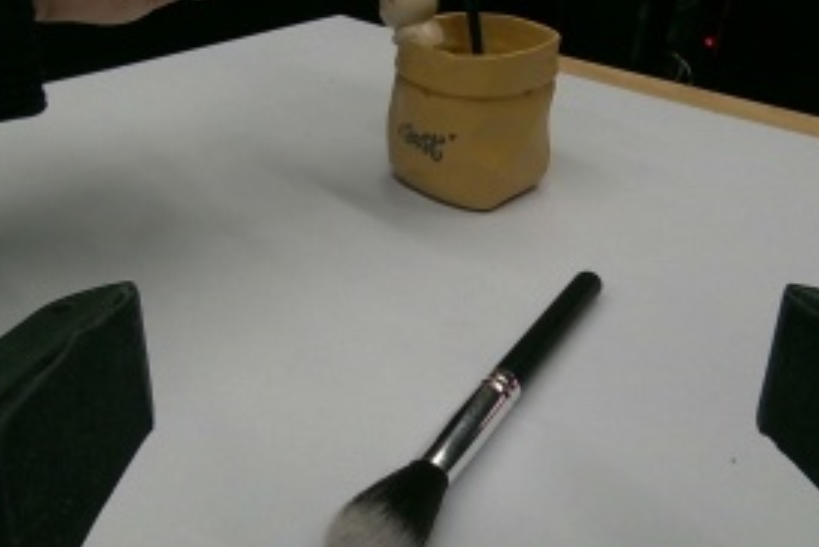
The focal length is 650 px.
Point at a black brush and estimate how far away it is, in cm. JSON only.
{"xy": [381, 527], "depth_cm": 15.9}
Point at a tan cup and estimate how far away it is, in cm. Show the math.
Position in the image: (470, 106)
Edges: (393, 103), (548, 118)
Span in the image = √((548 − 393)² + (118 − 103)²) = 156 px
Real span ≈ 7.5 cm
Depth = focal length × real span / span in the image = 650 × 7.5 / 156 = 31.2 cm
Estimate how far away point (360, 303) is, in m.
0.261
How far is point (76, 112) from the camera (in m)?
0.450
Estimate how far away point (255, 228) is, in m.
0.313
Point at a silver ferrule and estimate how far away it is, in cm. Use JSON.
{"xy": [482, 410], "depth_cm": 19.6}
